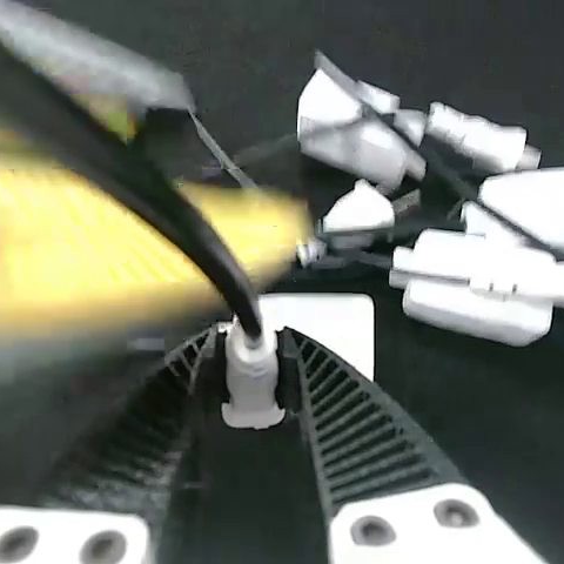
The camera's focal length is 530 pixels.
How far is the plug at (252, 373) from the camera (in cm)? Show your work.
True size ≈ 1.2 cm
Edge pixels: (225, 372), (278, 375)
Size in pixels = √((278 − 225)² + (375 − 372)²) = 53 px
Distance = focal length × true size ÷ size in pixels = 530 × 1.2 ÷ 53 = 12.0 cm
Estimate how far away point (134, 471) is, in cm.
8.6
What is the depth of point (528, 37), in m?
0.259
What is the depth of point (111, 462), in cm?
8.7
